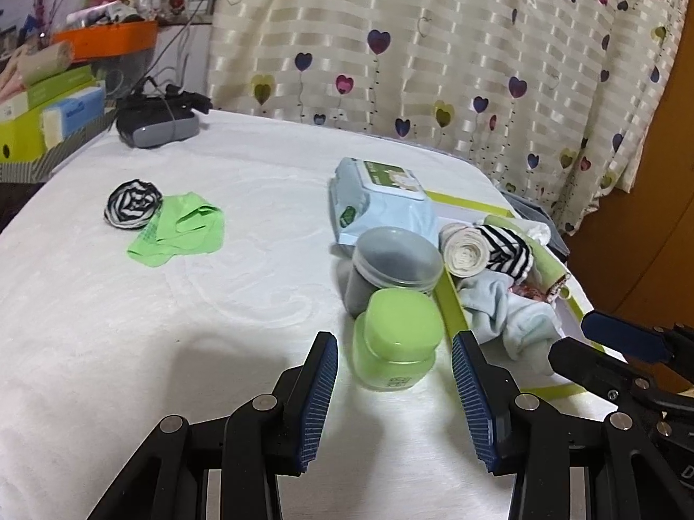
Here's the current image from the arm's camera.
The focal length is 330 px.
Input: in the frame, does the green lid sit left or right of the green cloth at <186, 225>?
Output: right
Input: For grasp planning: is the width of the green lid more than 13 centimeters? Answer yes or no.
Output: no
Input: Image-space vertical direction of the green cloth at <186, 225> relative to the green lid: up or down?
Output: up
